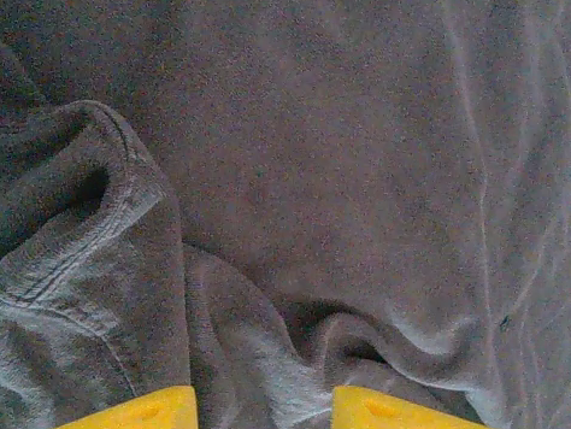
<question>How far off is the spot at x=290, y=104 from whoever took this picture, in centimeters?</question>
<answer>17.6 cm.</answer>
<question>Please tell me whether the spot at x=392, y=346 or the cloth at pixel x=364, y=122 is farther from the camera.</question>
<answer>The spot at x=392, y=346.</answer>
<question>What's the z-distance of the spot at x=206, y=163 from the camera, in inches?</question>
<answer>6.5 in.</answer>
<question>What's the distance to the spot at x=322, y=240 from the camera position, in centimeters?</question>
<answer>20.0 cm.</answer>
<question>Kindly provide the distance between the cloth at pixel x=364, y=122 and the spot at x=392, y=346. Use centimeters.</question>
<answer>10.7 cm.</answer>
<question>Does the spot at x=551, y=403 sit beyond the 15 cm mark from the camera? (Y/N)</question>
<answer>Y.</answer>
